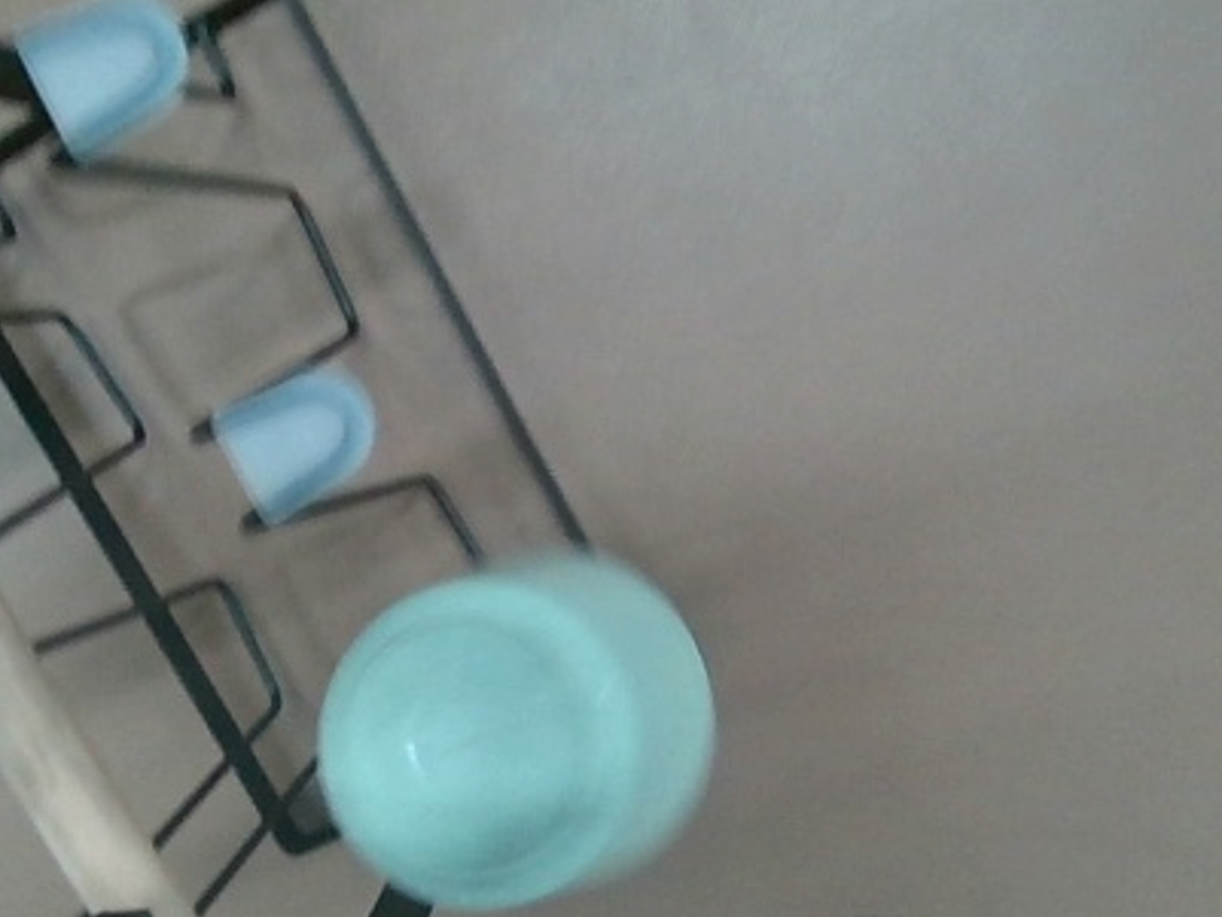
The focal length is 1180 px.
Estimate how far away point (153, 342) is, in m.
0.35
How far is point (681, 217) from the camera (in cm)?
33.0
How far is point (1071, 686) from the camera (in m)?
0.35
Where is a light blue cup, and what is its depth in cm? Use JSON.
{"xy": [519, 717], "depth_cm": 22.5}
